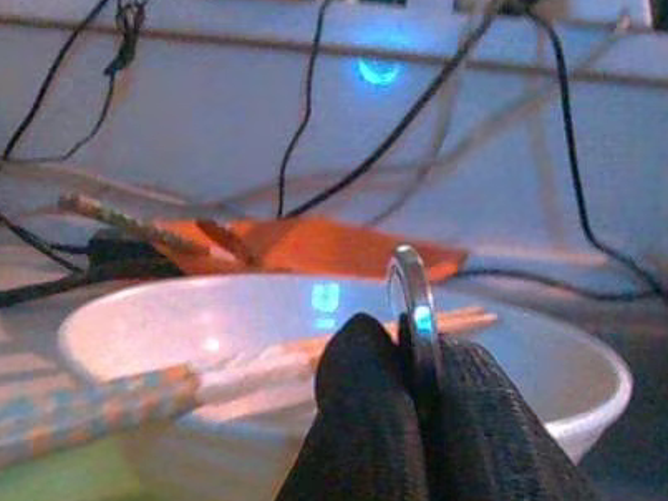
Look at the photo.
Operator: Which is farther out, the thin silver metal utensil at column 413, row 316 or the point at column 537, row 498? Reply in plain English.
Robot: Of the thin silver metal utensil at column 413, row 316 and the point at column 537, row 498, the more remote from the camera is the thin silver metal utensil at column 413, row 316.
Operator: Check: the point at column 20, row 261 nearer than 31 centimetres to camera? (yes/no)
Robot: no
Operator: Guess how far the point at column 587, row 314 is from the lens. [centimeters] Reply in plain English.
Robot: The camera is separated from the point at column 587, row 314 by 55.7 centimetres.
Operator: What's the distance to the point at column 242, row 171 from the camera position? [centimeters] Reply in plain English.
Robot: In camera coordinates, the point at column 242, row 171 has a depth of 58.5 centimetres.
